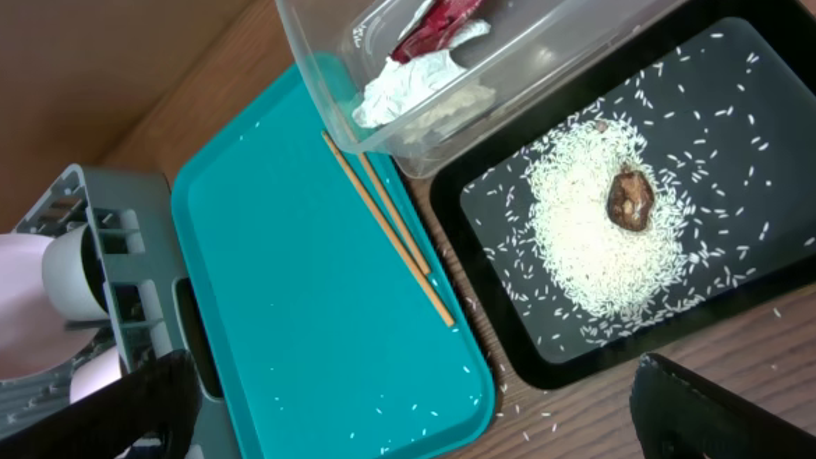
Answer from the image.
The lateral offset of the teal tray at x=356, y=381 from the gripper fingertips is 5.6 centimeters to the left.
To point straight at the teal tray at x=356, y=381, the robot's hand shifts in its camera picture down.
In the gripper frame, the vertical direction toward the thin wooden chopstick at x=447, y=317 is down.
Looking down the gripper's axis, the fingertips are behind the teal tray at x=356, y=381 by 25.5 centimeters.
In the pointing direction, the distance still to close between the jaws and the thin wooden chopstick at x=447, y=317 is 24.7 centimeters.
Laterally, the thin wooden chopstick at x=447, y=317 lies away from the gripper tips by 2.8 centimeters to the right.
